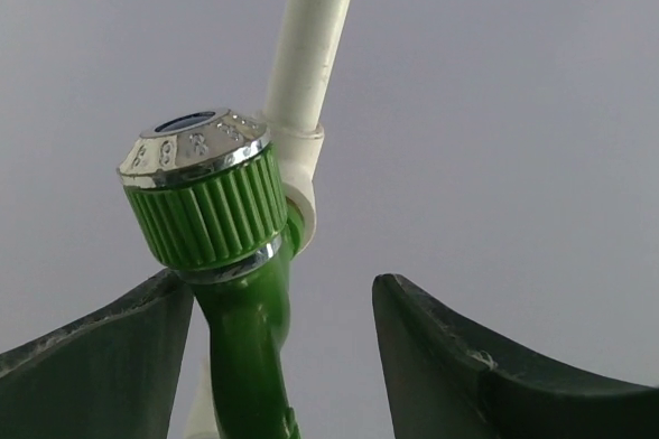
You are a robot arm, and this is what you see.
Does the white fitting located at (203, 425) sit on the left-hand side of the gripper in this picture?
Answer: yes
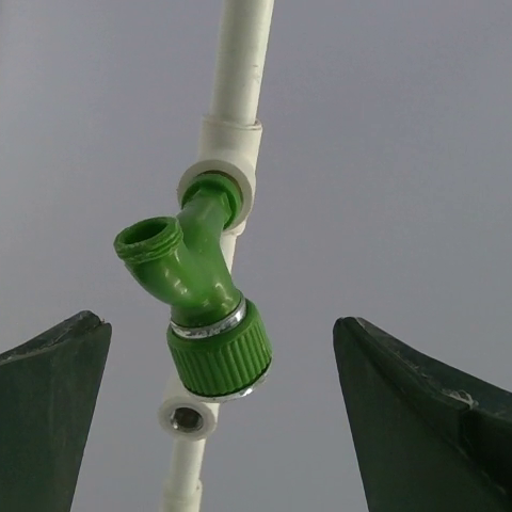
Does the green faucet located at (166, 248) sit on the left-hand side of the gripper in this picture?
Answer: yes
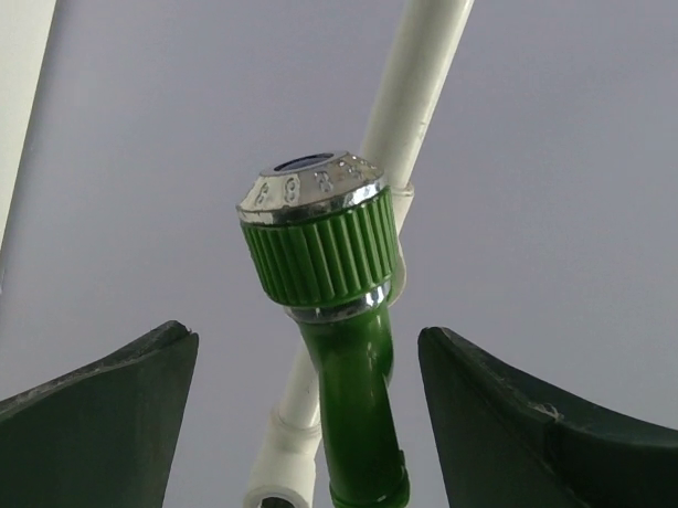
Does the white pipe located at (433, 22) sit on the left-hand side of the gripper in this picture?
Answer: no
